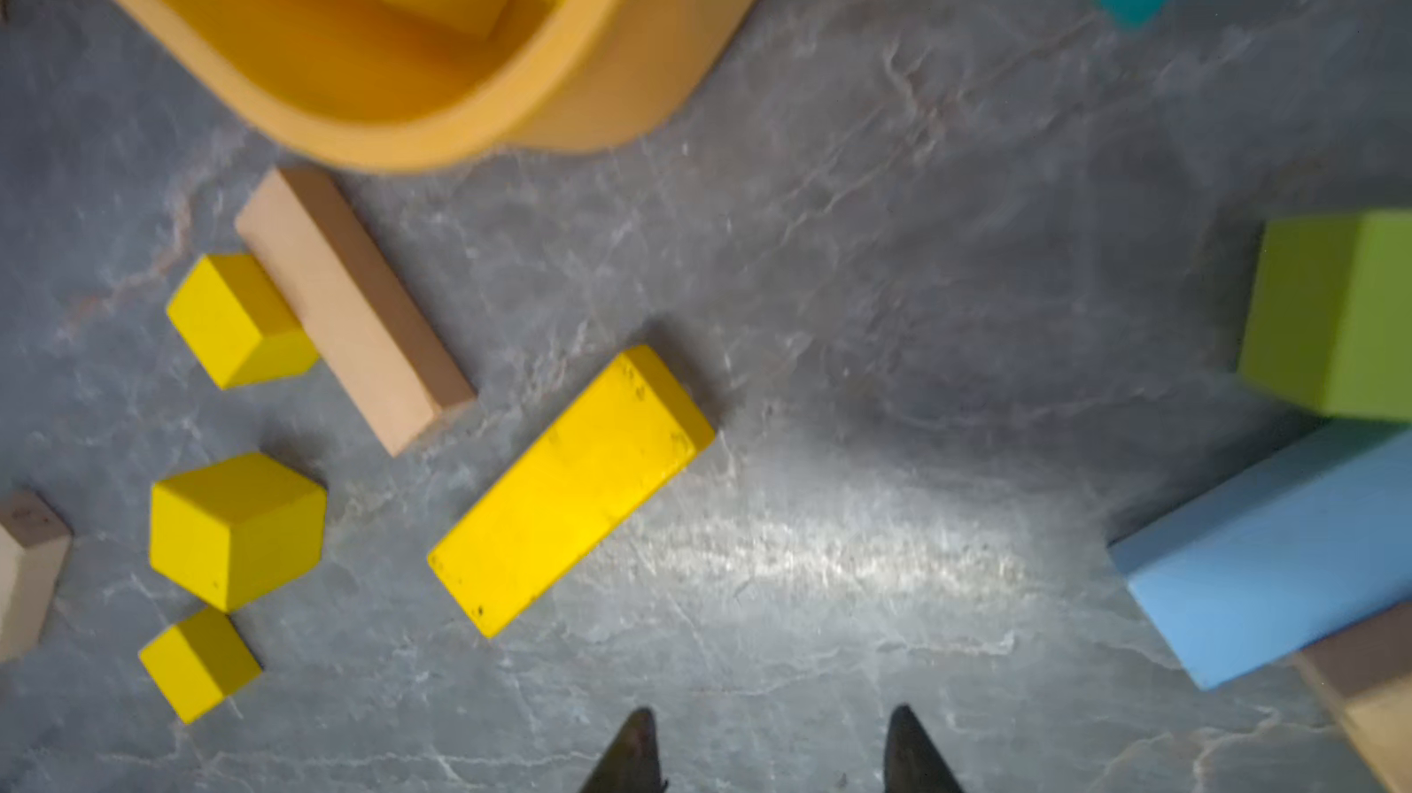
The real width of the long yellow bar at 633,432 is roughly 0.029 m.
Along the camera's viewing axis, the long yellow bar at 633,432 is 0.147 m out.
